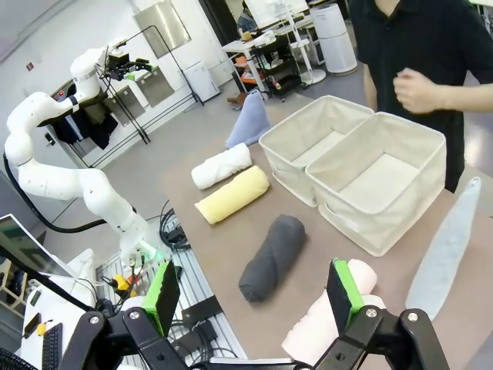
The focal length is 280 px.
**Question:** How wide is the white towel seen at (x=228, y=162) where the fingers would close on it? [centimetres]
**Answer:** Around 7.9 cm, I'd say.

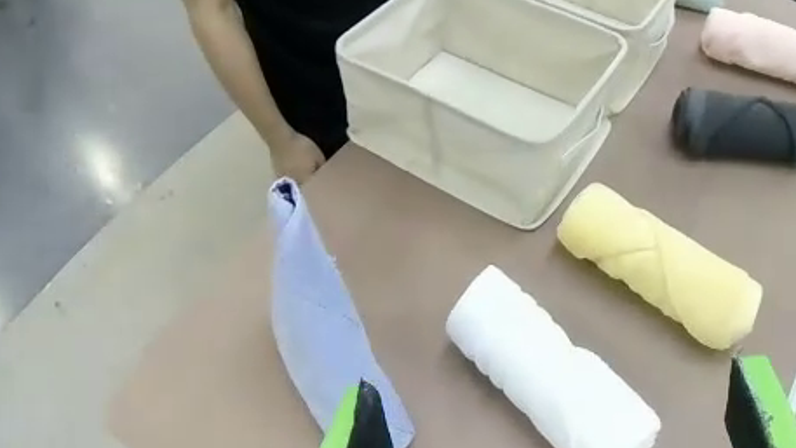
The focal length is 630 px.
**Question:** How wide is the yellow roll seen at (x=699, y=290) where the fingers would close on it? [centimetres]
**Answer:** Around 7.6 cm, I'd say.

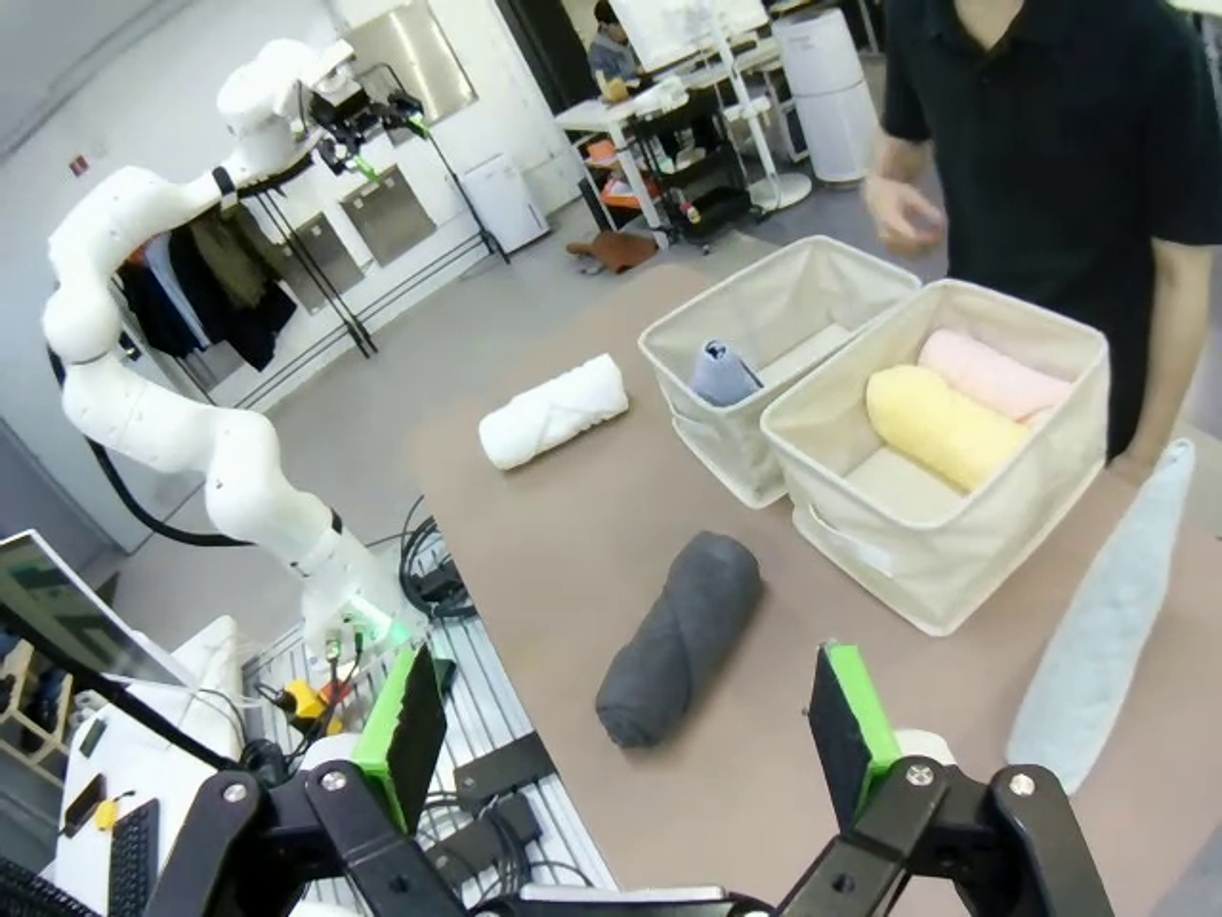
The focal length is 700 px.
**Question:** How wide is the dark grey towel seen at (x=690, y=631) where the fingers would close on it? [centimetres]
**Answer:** Around 7.9 cm, I'd say.

